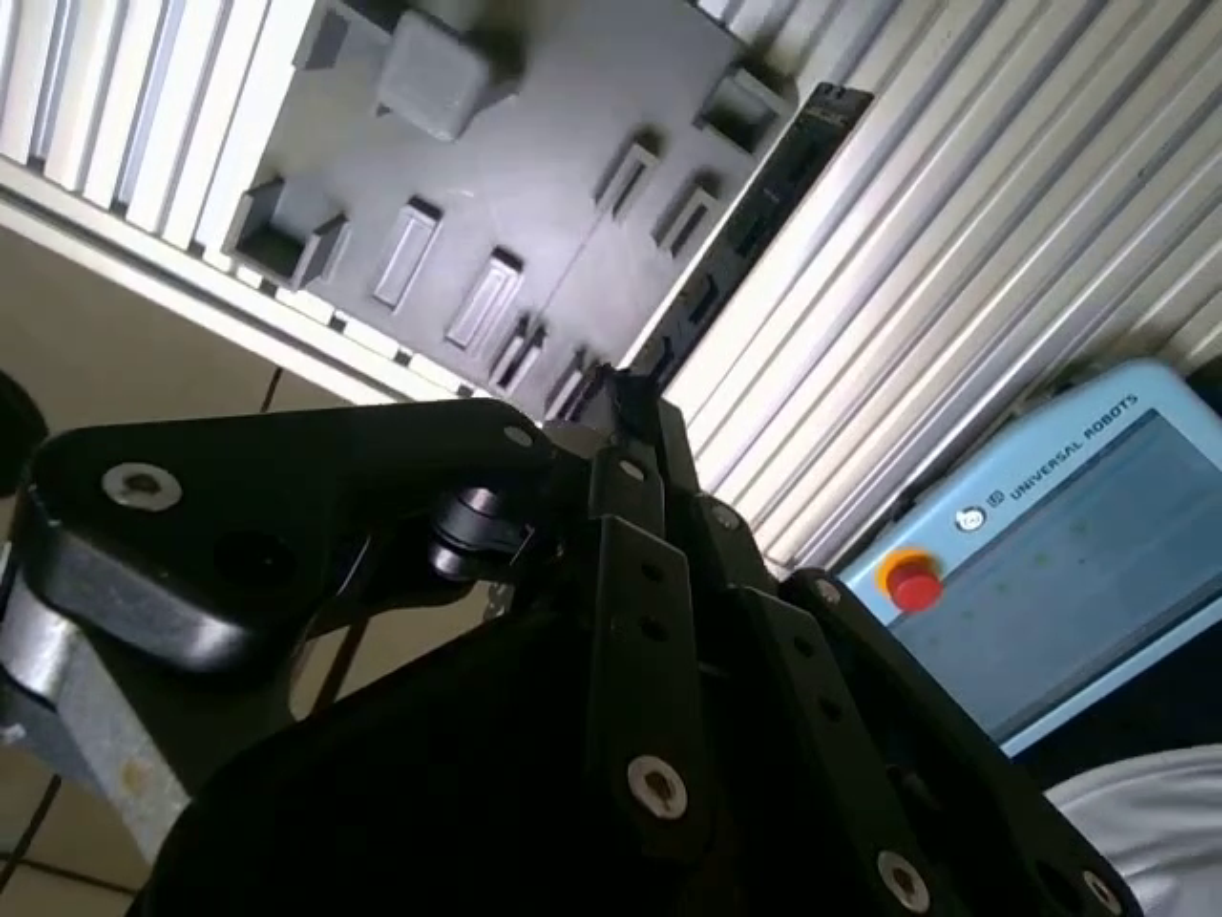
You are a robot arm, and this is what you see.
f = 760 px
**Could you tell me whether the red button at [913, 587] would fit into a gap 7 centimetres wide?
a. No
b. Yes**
b. Yes

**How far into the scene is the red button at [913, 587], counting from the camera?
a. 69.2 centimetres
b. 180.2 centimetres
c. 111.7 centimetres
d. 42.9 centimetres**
d. 42.9 centimetres

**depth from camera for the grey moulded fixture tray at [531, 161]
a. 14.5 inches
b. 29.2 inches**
a. 14.5 inches

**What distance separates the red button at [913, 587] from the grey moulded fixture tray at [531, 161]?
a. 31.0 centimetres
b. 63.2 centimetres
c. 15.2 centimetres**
a. 31.0 centimetres

